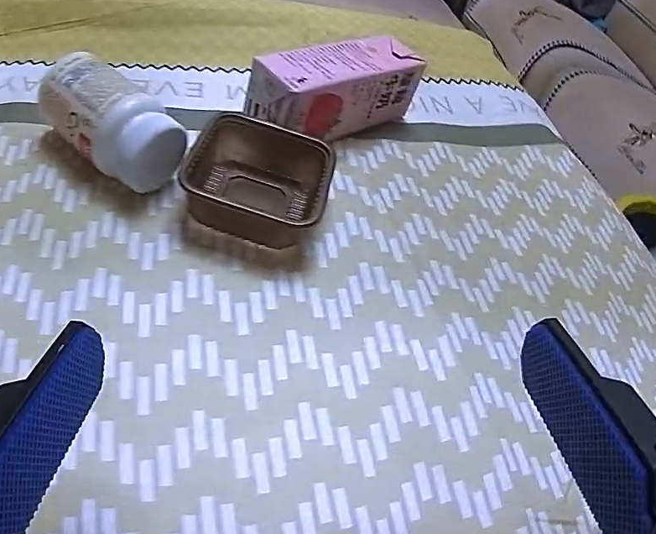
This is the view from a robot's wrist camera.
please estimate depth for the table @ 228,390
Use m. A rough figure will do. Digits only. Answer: 0.21
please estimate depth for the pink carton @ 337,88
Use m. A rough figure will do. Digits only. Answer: 0.29
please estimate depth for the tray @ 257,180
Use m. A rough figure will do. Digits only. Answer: 0.28
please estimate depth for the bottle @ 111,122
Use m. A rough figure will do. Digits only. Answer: 0.24
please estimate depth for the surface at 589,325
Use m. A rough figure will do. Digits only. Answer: 0.28
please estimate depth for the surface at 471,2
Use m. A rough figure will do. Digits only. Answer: 1.98
